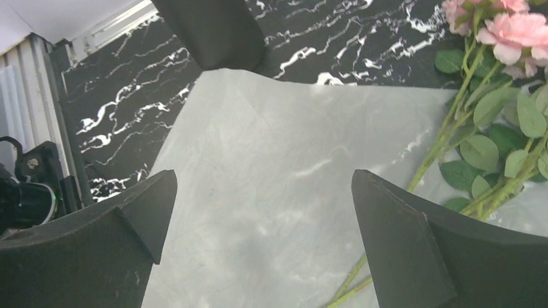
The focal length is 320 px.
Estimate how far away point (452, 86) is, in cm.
36.6
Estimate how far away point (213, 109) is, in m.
0.384
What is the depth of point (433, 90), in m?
0.367
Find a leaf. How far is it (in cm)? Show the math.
Pixel: (477, 147)
Edge pixels: (479, 135), (479, 169)
Apparent span = 169 - 135 = 34 px
True span: about 3.6 cm
Depth = focal length * true span / apparent span = 320 * 3.6 / 34 = 33.9 cm
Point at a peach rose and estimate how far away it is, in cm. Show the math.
Pixel: (519, 33)
Edge pixels: (498, 14), (542, 65)
Apparent span = sqrt((542 - 498)^2 + (65 - 14)^2) = 67 px
True span: about 6.6 cm
Depth = focal length * true span / apparent span = 320 * 6.6 / 67 = 31.5 cm
